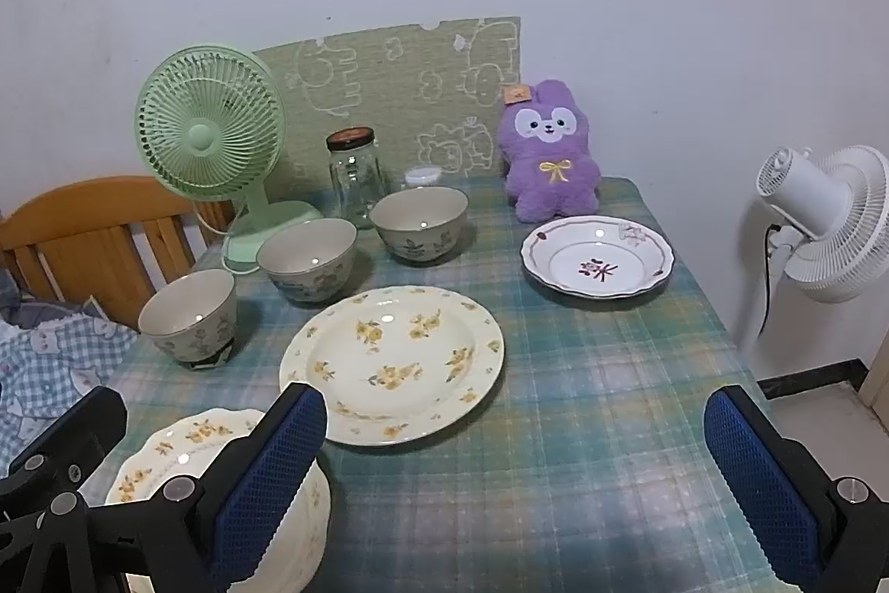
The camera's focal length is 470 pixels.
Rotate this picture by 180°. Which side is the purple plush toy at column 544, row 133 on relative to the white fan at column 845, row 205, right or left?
right

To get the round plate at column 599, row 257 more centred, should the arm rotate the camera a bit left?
no

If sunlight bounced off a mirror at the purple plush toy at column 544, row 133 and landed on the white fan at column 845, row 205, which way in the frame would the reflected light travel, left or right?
right

